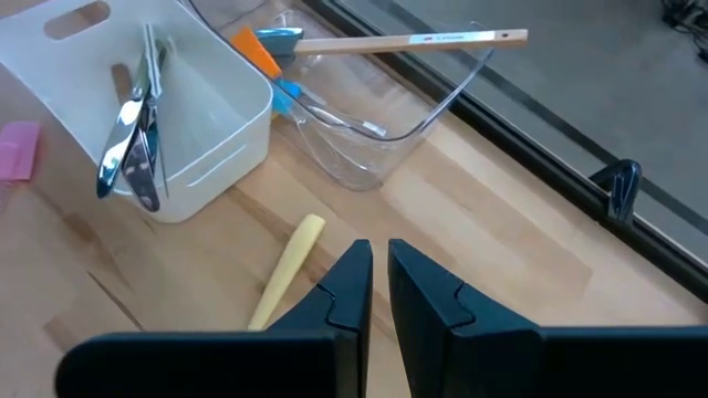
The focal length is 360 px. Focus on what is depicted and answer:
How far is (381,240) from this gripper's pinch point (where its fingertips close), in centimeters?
22.2

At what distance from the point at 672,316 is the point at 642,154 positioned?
1619 millimetres

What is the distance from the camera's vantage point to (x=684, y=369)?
0.036 metres

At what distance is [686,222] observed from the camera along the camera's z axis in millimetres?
1456

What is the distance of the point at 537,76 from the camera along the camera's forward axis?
5.591ft

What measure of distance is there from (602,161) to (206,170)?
173.3cm

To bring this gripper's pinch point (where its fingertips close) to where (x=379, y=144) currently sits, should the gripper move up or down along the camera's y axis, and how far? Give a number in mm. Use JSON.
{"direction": "up", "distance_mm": 72}

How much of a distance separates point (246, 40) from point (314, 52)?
6.8cm

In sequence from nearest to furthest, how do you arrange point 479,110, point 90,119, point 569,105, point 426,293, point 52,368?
point 426,293
point 52,368
point 90,119
point 479,110
point 569,105

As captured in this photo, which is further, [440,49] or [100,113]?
[100,113]

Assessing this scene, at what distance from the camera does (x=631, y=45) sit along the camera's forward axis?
1909 mm

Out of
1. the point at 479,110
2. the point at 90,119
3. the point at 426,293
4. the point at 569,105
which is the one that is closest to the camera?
the point at 426,293

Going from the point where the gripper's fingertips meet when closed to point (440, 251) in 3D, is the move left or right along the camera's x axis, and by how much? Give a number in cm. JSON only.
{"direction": "right", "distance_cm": 7.1}

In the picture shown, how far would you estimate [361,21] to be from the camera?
427 millimetres

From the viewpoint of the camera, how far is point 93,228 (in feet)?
0.976

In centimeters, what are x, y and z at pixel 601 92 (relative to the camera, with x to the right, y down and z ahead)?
(119.8, -50.2, 172.3)

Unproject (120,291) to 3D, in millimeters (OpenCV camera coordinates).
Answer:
(-183, 75, 280)

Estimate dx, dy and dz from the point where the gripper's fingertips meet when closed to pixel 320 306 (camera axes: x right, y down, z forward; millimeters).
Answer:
(-17, 2, -44)

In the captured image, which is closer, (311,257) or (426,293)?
(426,293)

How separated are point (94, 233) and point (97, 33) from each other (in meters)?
0.182

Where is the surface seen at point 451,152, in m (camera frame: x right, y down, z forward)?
(0.105, -0.047, 0.384)

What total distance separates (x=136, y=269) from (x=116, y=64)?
20.8 cm

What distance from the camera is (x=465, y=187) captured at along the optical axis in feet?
1.205

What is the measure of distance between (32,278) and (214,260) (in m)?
0.134

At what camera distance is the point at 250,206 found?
326 millimetres

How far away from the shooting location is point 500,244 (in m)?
0.346

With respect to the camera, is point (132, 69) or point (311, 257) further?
point (132, 69)
